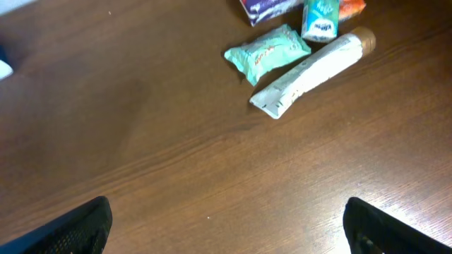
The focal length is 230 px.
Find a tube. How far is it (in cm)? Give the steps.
Pixel: (354, 45)
Edge pixels: (261, 109), (372, 32)
Size in pixels = √((372 - 261)² + (109 - 32)²) = 135 px
Real size ≈ 21.4 cm
Depth = focal length × real size / size in pixels = 230 × 21.4 / 135 = 36.5 cm
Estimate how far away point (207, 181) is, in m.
0.37
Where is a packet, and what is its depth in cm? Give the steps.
Pixel: (278, 48)
Edge pixels: (238, 69), (297, 35)
Size in pixels = √((297 - 238)² + (69 - 35)²) = 68 px
Real size ≈ 11.2 cm
Depth = focal length × real size / size in pixels = 230 × 11.2 / 68 = 37.9 cm
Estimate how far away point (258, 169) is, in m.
0.37
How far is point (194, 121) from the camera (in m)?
0.39
